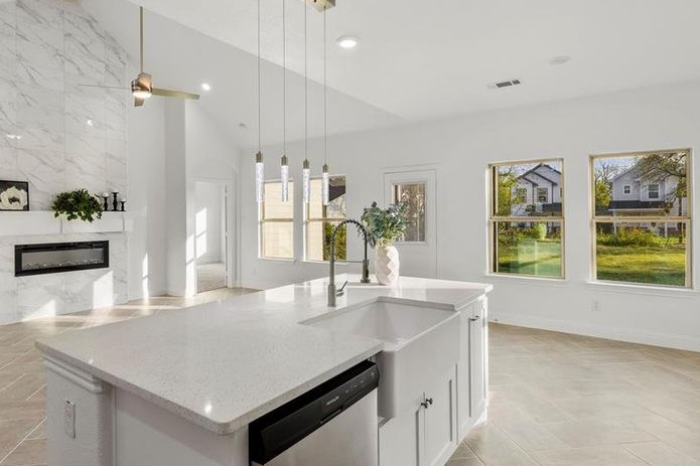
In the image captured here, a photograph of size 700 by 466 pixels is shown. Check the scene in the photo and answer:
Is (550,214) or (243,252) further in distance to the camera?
(243,252)

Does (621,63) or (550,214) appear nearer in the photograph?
(621,63)

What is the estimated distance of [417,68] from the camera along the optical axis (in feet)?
12.8

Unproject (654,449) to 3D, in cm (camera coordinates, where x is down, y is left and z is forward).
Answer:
(124, -174, 272)

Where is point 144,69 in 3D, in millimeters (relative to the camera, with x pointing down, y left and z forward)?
(-2639, 3327, 6473)

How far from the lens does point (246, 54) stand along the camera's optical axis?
5.28 meters

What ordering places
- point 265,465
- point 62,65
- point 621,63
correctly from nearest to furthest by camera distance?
point 265,465 → point 621,63 → point 62,65

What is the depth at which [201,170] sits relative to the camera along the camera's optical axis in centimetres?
700

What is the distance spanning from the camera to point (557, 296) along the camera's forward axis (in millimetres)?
5184

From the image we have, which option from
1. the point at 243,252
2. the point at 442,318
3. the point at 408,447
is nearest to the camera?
the point at 408,447

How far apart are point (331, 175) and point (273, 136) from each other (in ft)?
4.13

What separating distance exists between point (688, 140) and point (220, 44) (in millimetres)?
5246

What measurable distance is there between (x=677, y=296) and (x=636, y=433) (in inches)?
91.9

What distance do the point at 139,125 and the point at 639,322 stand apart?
7090mm

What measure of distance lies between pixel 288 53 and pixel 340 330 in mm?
2210

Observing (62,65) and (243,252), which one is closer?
(62,65)

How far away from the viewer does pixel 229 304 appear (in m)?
2.36

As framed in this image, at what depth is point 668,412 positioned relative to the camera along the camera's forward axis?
10.5ft

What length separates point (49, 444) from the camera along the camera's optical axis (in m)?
1.53

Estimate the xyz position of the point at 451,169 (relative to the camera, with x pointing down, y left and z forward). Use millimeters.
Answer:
(-848, -1318, 5751)

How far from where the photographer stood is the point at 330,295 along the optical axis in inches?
92.9

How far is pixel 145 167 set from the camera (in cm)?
663

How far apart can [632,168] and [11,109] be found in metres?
7.36
